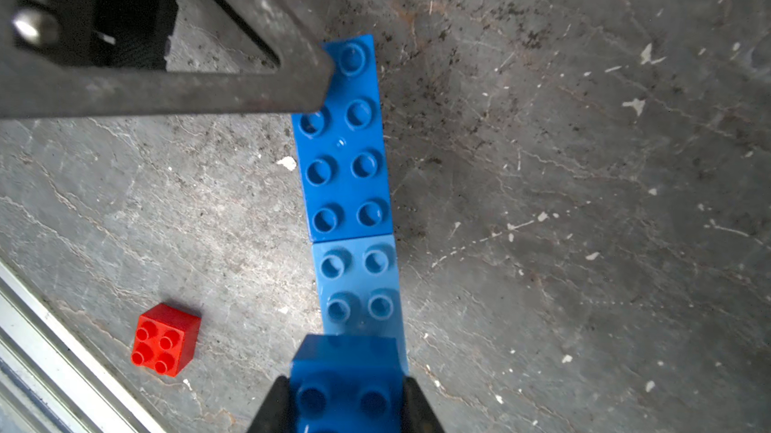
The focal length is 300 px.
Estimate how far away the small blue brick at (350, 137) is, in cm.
10.5
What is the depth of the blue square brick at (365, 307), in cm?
11.2
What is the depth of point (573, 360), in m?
0.190
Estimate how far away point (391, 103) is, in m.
0.179
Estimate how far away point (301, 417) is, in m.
0.085
